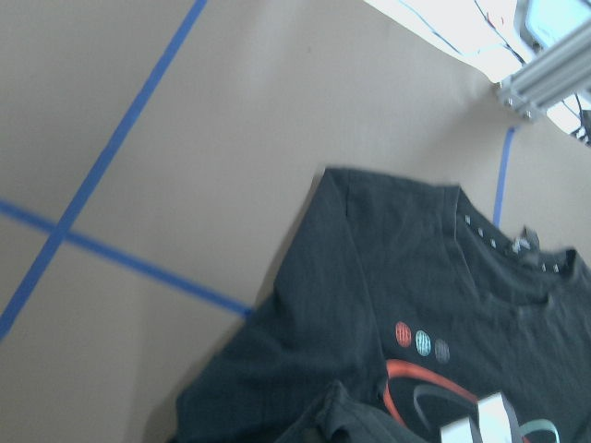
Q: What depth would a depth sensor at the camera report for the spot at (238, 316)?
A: 14.1 in
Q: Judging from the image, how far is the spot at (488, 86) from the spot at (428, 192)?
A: 8.0 in
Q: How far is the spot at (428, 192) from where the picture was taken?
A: 18.5 in
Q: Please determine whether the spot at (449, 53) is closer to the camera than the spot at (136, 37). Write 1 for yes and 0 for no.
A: 0
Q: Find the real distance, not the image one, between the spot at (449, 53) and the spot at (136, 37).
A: 15.0 in
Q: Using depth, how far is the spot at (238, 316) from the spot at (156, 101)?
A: 8.0 in
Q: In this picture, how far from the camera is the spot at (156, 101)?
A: 15.2 in
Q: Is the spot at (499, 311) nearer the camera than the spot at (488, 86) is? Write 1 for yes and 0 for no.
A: 1
